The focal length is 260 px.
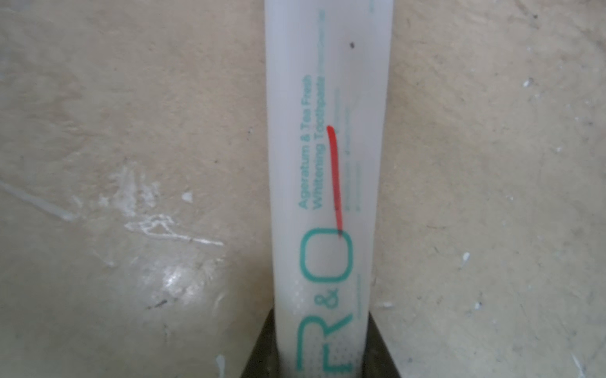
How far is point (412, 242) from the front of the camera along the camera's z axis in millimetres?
106

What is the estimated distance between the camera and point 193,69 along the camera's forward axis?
98 millimetres

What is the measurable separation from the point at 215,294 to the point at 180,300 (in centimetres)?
1.2

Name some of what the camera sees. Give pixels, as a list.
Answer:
- white toothpaste tube (327,151)

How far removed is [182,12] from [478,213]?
13.9cm

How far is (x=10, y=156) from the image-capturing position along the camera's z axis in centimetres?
9.5

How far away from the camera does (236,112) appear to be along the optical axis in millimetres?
99

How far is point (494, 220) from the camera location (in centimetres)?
10.9

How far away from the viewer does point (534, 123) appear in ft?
0.358

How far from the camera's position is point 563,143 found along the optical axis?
110 mm

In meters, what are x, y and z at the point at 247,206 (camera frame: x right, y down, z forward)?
(-0.020, 0.006, 0.101)

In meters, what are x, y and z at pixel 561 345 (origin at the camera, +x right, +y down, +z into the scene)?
(0.117, 0.066, 0.112)

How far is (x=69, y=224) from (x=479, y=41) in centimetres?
17.2

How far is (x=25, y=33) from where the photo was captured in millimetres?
94

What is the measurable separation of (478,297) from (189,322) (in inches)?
4.55
